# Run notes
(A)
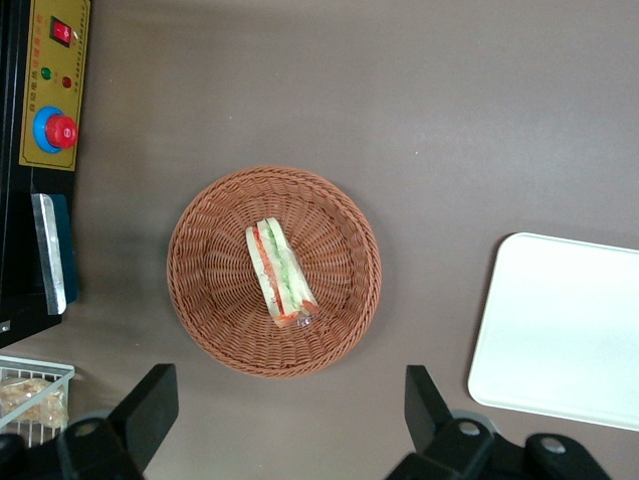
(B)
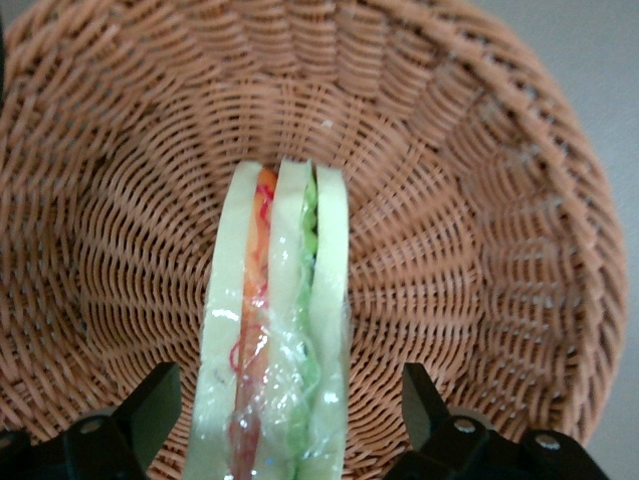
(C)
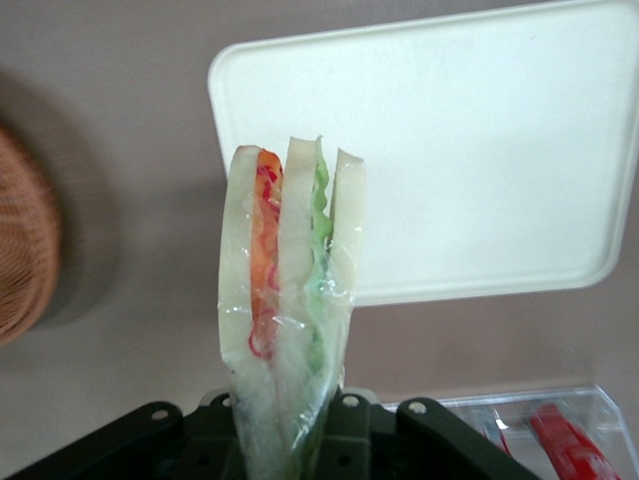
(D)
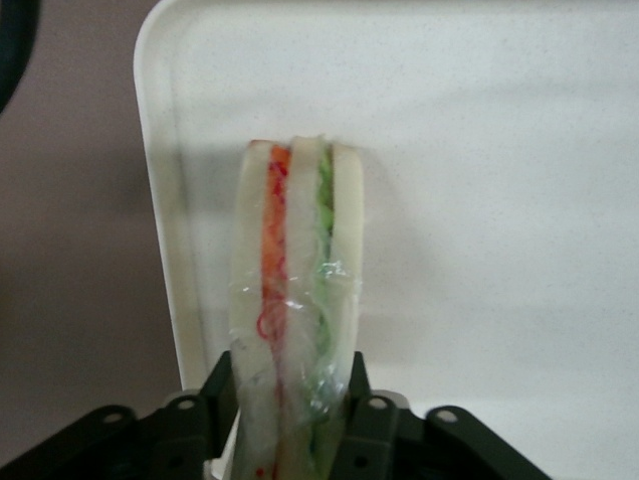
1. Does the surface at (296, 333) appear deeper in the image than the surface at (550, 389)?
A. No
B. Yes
A
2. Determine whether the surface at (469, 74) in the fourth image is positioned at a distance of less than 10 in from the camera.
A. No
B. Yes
B
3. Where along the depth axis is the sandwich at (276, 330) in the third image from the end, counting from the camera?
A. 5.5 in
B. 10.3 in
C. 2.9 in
A
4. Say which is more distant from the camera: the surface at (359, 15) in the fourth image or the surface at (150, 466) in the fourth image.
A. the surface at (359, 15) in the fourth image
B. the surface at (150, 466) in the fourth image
A
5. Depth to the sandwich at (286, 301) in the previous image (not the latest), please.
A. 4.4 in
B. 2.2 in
A
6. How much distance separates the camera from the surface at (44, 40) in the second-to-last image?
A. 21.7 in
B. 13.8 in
B
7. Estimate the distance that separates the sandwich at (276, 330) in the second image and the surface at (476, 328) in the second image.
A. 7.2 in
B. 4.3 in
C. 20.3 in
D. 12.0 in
B
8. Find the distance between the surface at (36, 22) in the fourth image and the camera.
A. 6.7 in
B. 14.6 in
A
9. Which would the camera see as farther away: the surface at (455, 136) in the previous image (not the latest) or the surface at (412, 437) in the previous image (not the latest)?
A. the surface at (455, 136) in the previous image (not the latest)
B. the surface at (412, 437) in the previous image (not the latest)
A
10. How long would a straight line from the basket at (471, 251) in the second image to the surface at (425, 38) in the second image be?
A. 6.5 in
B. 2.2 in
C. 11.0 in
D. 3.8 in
D
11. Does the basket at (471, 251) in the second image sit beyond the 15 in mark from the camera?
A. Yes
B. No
B
